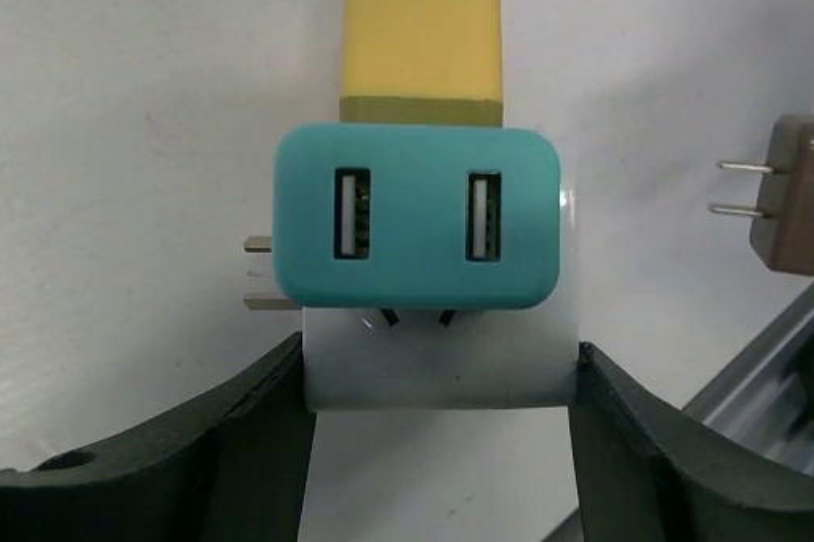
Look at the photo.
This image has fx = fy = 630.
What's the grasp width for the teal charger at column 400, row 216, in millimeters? 27 mm
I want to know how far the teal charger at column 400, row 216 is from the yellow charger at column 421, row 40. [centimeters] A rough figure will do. 8 cm
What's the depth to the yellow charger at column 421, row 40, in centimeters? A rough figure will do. 16 cm
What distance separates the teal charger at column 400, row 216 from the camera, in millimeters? 89 mm
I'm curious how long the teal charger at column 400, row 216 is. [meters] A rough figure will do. 0.04 m
